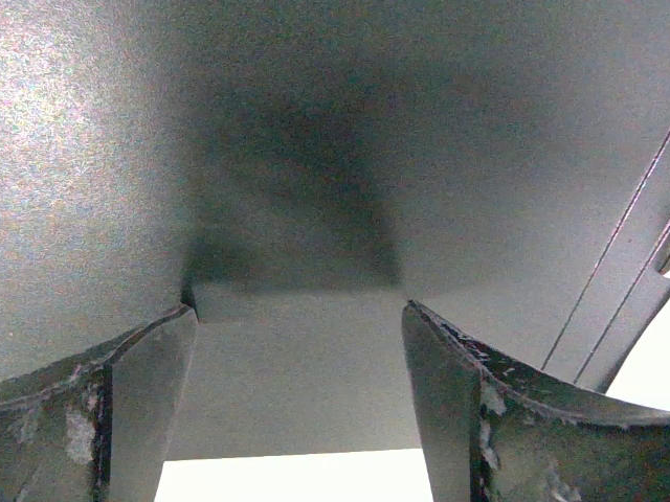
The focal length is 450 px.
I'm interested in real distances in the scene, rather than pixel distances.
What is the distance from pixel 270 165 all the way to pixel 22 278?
0.083 meters

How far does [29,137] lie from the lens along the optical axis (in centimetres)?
10.4

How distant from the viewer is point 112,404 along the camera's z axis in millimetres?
88

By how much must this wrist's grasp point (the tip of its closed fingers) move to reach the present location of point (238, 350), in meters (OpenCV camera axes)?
(-0.021, 0.017, 0.010)

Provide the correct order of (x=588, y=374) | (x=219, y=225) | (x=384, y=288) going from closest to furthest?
(x=219, y=225) < (x=384, y=288) < (x=588, y=374)

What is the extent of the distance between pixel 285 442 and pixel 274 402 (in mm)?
32

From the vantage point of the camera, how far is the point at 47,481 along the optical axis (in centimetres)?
6.7

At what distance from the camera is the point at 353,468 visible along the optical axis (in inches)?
8.65

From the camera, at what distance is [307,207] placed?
0.126 meters

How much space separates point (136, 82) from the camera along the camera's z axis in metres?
0.100

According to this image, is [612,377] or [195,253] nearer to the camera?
[195,253]

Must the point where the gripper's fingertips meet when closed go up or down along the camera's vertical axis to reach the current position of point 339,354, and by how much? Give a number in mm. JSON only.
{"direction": "down", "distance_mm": 19}

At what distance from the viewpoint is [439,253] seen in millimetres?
142

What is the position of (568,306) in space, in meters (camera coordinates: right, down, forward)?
(0.084, 0.020, 0.166)

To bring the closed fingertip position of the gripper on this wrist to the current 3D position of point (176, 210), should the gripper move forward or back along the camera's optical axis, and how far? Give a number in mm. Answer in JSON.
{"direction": "back", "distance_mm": 27}

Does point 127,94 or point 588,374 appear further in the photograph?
point 588,374

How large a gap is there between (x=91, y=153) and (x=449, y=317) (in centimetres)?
12.3

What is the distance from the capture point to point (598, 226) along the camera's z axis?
14.4 cm

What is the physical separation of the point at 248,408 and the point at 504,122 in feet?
0.455

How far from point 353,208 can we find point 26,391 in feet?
0.286

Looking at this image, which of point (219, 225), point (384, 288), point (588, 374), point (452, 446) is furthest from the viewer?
point (588, 374)

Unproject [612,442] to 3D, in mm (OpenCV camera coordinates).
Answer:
(28, 20, 47)

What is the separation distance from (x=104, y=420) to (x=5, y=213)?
2.68 inches

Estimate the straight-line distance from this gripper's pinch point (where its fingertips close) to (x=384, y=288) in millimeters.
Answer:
30

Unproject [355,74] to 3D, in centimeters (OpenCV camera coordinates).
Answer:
(0.5, -4.1, 10.6)

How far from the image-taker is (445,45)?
0.105 metres

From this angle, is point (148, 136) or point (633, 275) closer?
point (148, 136)
